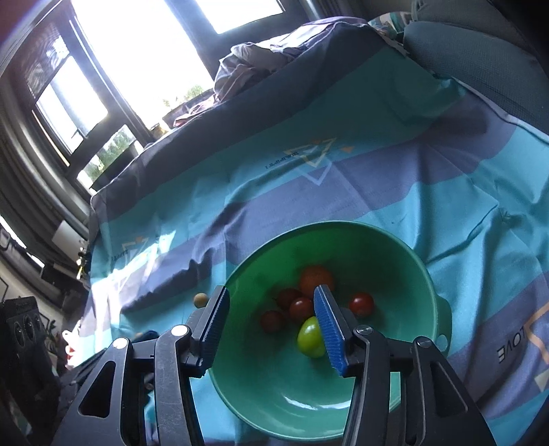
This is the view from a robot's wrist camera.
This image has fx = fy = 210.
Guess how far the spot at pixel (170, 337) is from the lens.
Roughly 2.7 in.
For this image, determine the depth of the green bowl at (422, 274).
Roughly 5.2 in.
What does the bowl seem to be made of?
It seems to be made of plastic.
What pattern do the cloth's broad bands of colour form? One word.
Stripes
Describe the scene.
A bowl holding several reddish round items and a green one sits on a teal and blue striped cloth. Black gripper fingers reach in from the bottom of the view. Bright windows are visible behind the cloth at the top left.
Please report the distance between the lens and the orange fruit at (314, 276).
Maybe 9.0 in.
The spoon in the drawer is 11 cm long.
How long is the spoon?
11 cm
